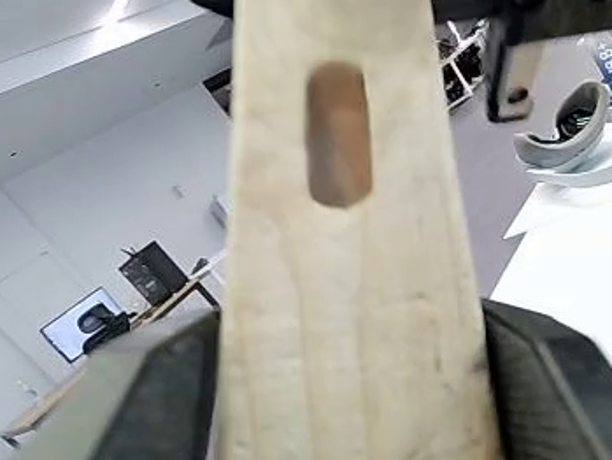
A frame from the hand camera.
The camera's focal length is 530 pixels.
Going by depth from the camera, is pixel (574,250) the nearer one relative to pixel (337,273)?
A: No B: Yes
A
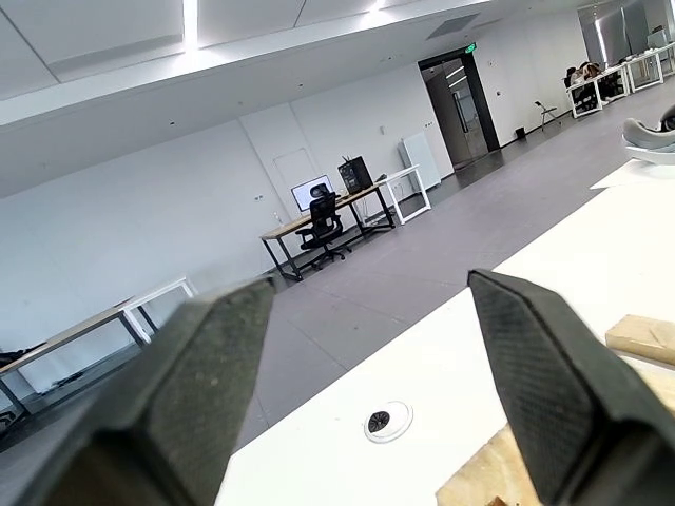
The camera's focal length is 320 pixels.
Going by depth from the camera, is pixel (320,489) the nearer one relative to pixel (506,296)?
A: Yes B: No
B
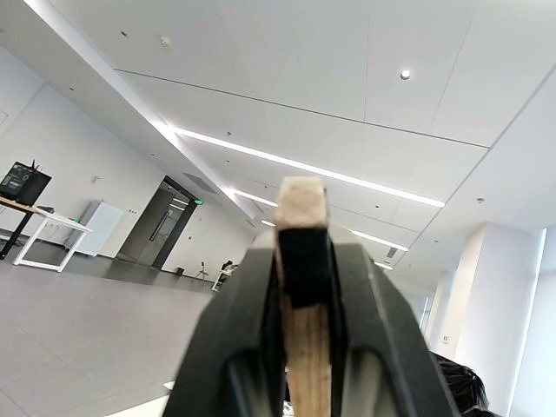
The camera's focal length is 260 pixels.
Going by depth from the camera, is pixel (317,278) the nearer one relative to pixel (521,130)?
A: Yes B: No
A
